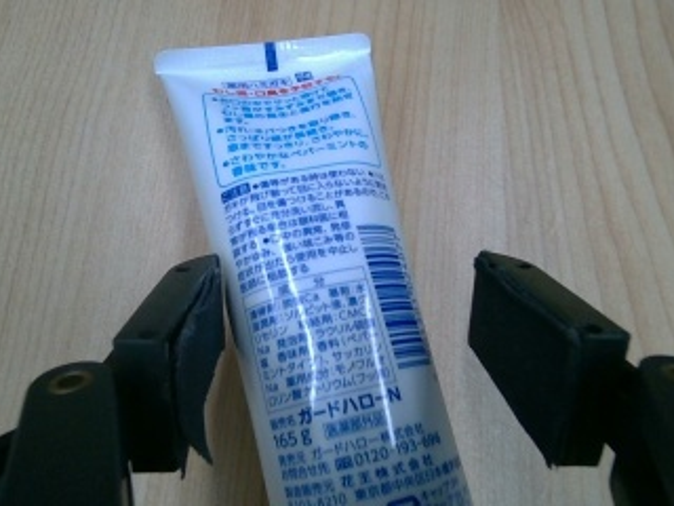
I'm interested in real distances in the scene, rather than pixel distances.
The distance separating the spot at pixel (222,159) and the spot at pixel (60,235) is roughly 5.1 cm.
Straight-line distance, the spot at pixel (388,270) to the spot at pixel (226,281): 3.5 cm.
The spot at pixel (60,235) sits 11.8 cm from the camera.
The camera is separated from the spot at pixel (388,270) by 9.9 cm.
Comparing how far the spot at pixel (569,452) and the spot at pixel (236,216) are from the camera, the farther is the spot at pixel (236,216).
